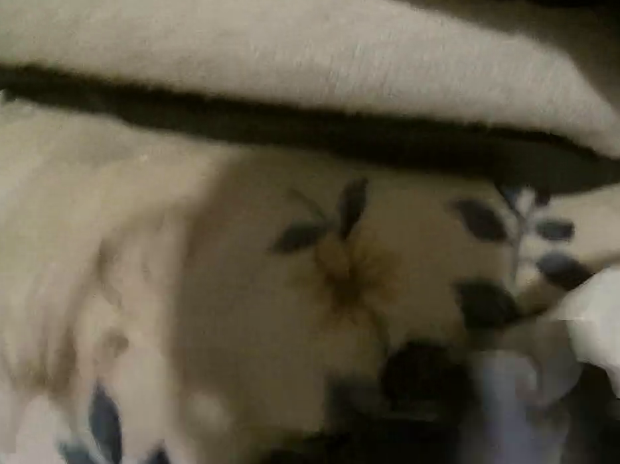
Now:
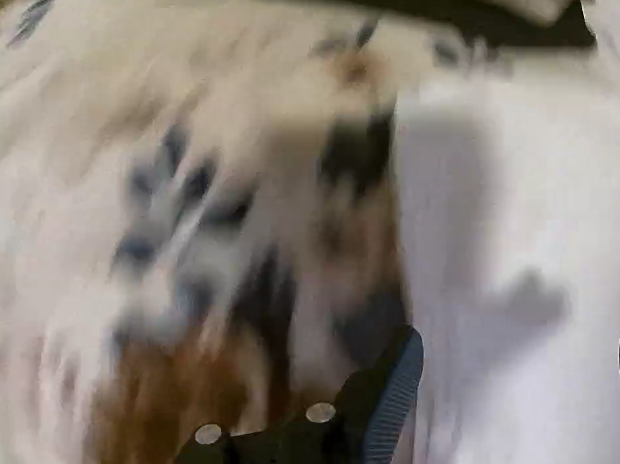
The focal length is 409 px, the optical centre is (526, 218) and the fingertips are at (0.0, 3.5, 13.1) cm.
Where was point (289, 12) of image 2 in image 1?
[230, 175]
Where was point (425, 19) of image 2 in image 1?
[445, 170]
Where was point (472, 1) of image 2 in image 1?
[518, 135]
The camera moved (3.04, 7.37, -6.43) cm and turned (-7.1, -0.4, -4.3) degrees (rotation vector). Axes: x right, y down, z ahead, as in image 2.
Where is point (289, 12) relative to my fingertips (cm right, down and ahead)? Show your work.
In image 1: (230, 175)
Lens distortion: too large to triangulate
Estimated depth ≈ 16.8 cm
Right of the camera ≈ -12.4 cm
Down from the camera ≈ -10.8 cm
Offset = (right, down, depth) − fingertips = (-12.4, -10.8, 16.8) − (0.0, 3.5, 13.1) = (-12.4, -14.3, 3.7) cm
Between the fingers? no
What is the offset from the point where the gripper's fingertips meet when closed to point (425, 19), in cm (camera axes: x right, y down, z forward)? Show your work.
In image 1: (445, 170)
Lens distortion: too large to triangulate
Estimated depth ≈ 20.3 cm
Right of the camera ≈ -5.6 cm
Down from the camera ≈ -11.1 cm
Offset = (right, down, depth) − fingertips = (-5.6, -11.1, 20.3) − (0.0, 3.5, 13.1) = (-5.6, -14.6, 7.2) cm
Between the fingers? no
